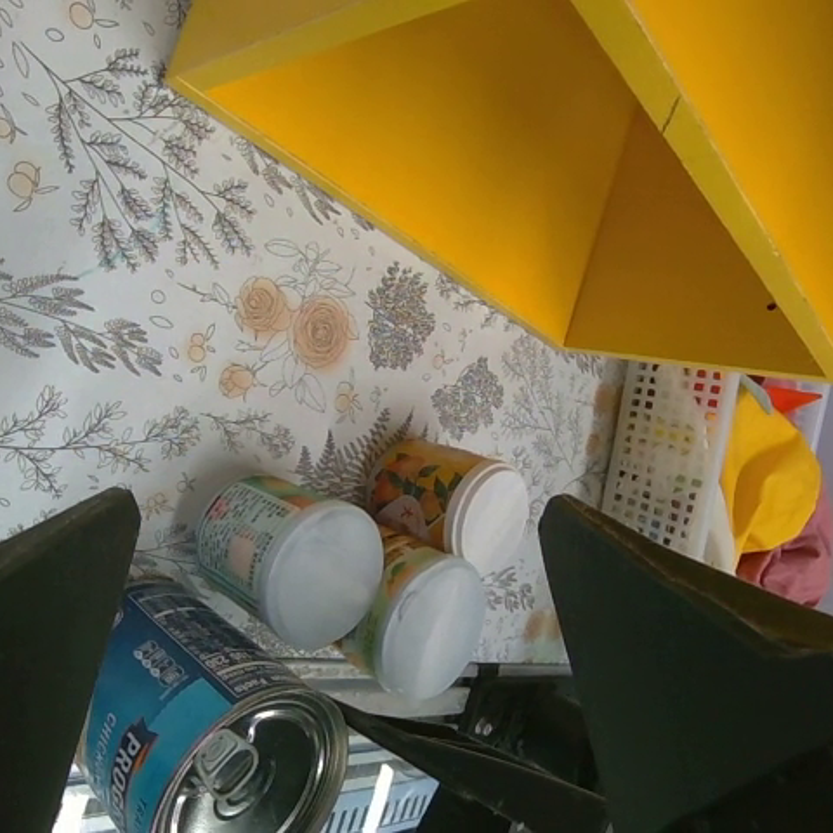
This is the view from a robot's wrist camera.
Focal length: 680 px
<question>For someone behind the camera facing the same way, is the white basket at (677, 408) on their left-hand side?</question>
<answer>No.</answer>
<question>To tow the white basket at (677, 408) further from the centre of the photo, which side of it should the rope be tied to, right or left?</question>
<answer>Right.</answer>
